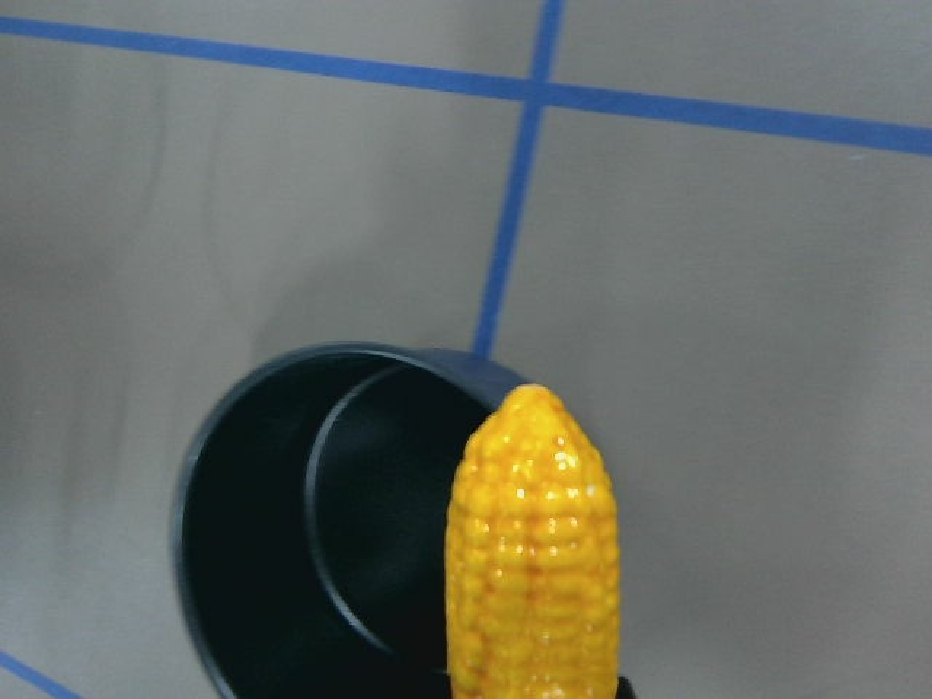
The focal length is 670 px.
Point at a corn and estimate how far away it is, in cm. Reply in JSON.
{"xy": [532, 564], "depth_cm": 12.5}
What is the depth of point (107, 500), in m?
0.41
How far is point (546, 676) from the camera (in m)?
0.12
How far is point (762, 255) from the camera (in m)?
0.28
